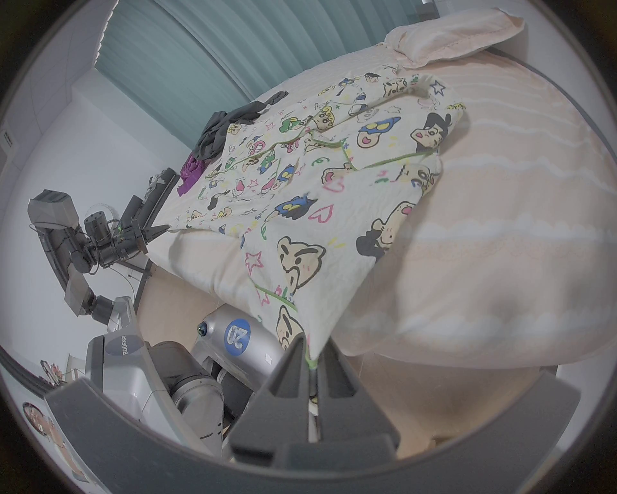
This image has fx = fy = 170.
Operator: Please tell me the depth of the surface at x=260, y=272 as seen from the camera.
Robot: 14.4 centimeters.
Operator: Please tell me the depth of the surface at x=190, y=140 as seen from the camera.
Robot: 188.0 centimeters.
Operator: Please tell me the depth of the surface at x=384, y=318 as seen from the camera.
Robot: 11.0 centimeters.
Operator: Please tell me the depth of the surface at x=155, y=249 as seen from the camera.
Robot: 55.4 centimeters.
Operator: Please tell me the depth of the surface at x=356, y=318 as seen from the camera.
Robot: 12.0 centimeters.
